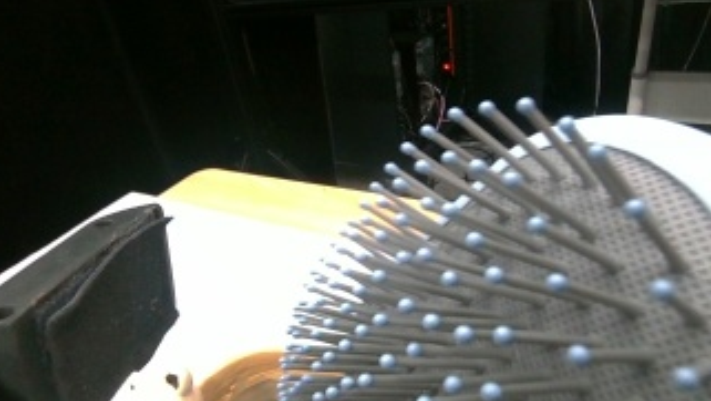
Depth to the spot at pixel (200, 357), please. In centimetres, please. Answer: 30.7 cm
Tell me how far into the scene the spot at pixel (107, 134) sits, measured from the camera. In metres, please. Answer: 1.231 m
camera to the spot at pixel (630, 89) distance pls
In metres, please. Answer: 1.389 m
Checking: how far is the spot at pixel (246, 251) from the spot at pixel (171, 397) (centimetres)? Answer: 25.1 cm
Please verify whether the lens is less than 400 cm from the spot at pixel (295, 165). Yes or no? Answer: Yes
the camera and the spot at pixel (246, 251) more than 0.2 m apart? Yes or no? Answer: Yes
